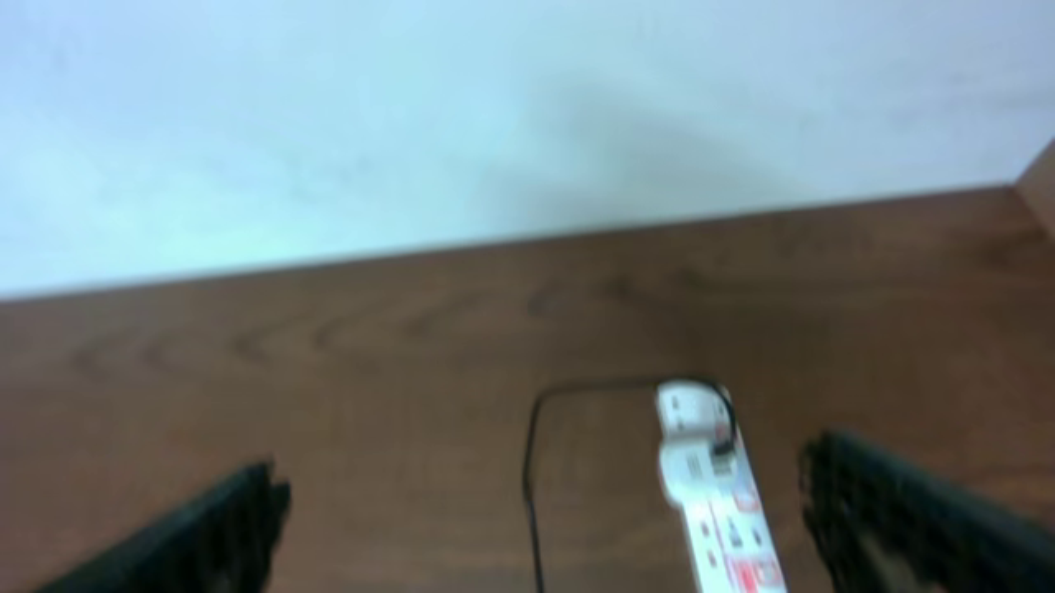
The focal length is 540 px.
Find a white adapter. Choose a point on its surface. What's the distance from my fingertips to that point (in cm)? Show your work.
Where the fingertips would meet: at (521, 490), depth ≈ 9.5 cm
White adapter: at (709, 480), depth ≈ 42.0 cm
Ahead = object depth − fingertip depth = 42.0 − 9.5 = 32.5 cm
Right of the fingertips ≈ 14.8 cm
Down from the fingertips ≈ 11.2 cm
Distance = √(ahead² + right² + down²) = √(32.5² + 14.8² + 11.2²) = 37.4 cm
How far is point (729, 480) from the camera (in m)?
0.419
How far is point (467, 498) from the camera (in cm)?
48.7
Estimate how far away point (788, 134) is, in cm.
52.2
